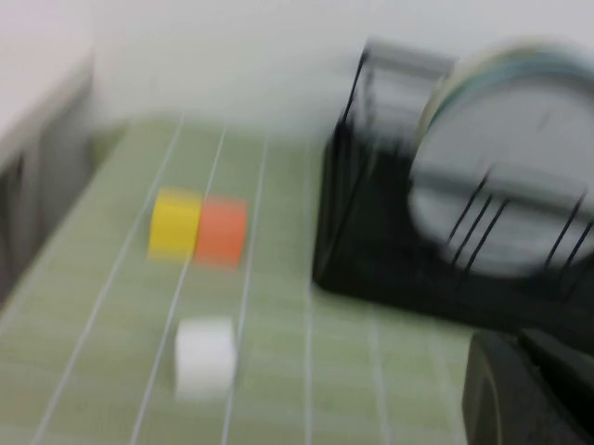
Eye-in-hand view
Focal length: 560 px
What's the range from the camera to the spot at pixel x=348, y=162 in m?
0.605 meters from the camera.
From where the camera sits, does the spot at pixel x=80, y=424 lie nearer than the spot at pixel x=453, y=279? (Y/N)
Y
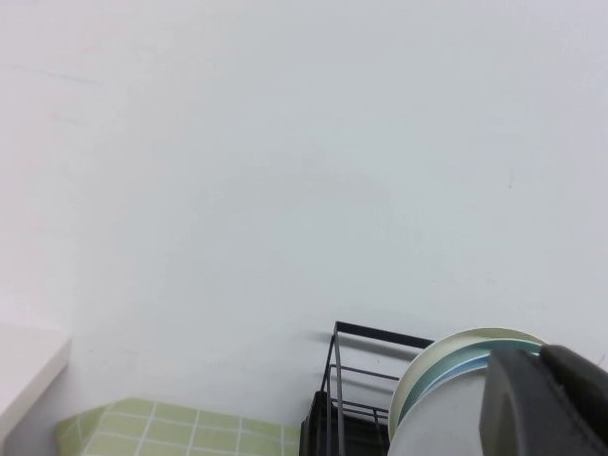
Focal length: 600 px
What's the range from the camera to the spot at pixel x=551, y=191 in m?
0.665 meters from the camera.
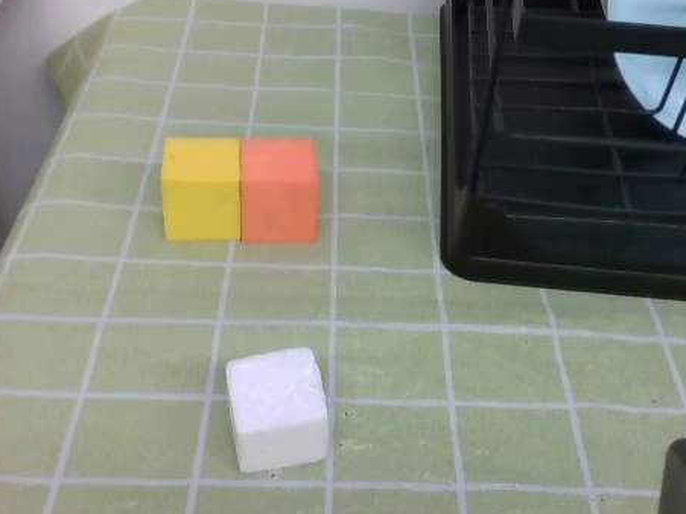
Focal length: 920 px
What's the range from the camera to the spot at pixel x=425, y=382 in m?
0.399 meters from the camera.
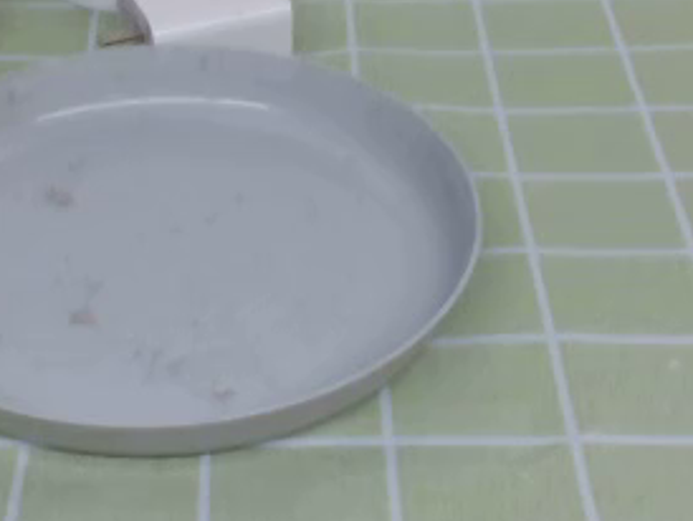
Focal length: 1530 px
What's the range from the camera to the spot at pixel x=608, y=507 in m?
0.399 meters from the camera.
